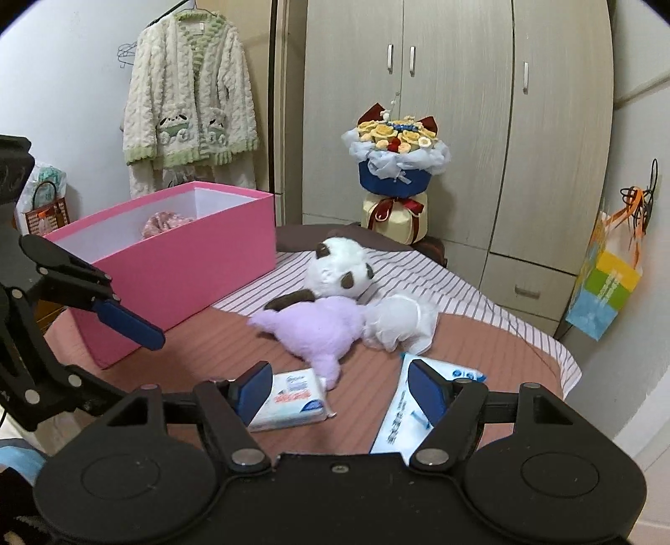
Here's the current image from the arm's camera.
Input: teleop here, will the white plush at 343,256 fit between the pads at 3 cm open? (yes/no)
Output: No
Input: Estimate the distance between the camera and the wardrobe at 513,80. In cm, please.
Output: About 65.5 cm
Input: So how far is the white plush at 343,256 from the wardrobe at 513,80? In cm, please.
Output: About 85.0 cm
Input: Distance from camera: which is greater, the white plush at 343,256 or the striped sheet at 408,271?
Output: The striped sheet
